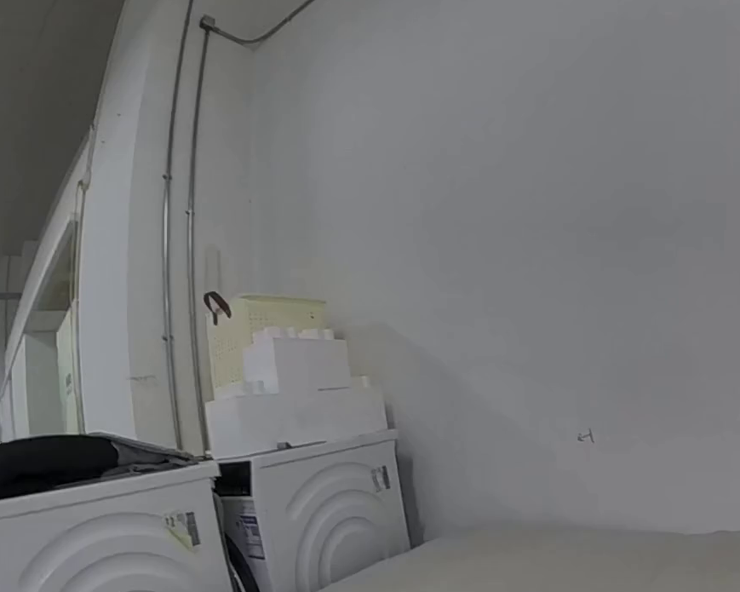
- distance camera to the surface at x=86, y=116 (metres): 3.3
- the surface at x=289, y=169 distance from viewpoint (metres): 2.3
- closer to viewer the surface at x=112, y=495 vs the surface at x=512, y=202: surface at x=112, y=495
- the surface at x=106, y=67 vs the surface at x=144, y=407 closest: surface at x=144, y=407
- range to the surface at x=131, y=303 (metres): 1.9
